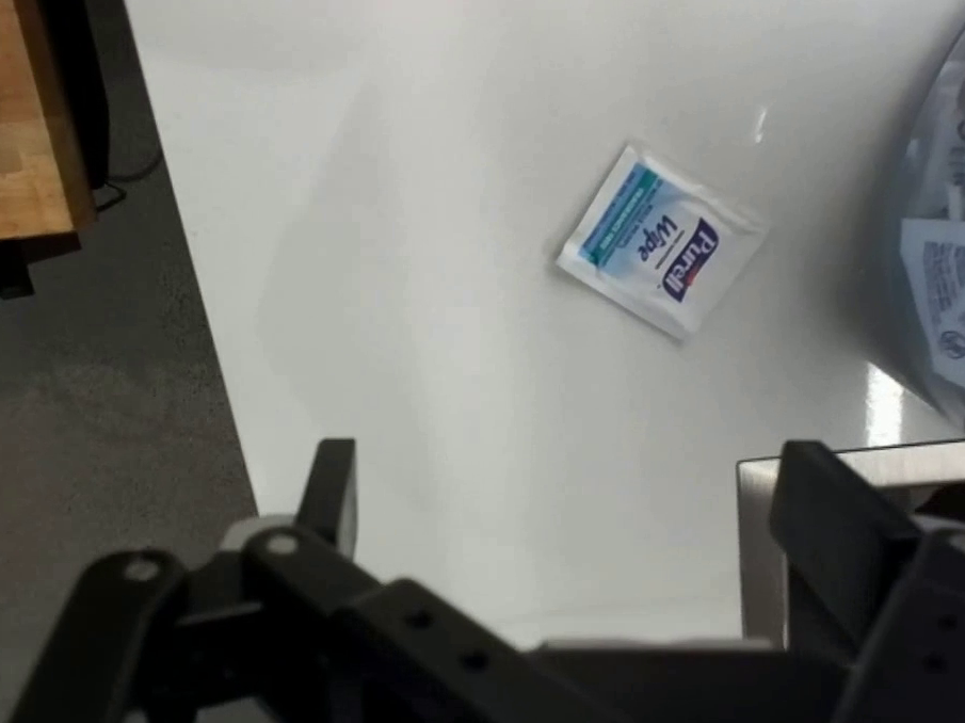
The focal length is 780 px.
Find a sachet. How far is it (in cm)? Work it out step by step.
Location: (659, 243)
Edges: (592, 198), (731, 285)
Apparent size = sqrt((731 - 592)**2 + (285 - 198)**2) = 164 px
Real size ~ 6.0 cm
Distance = focal length * real size / apparent size = 780 * 6.0 / 164 = 28.5 cm
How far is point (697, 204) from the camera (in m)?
0.27
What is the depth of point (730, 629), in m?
0.33
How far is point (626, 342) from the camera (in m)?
0.29
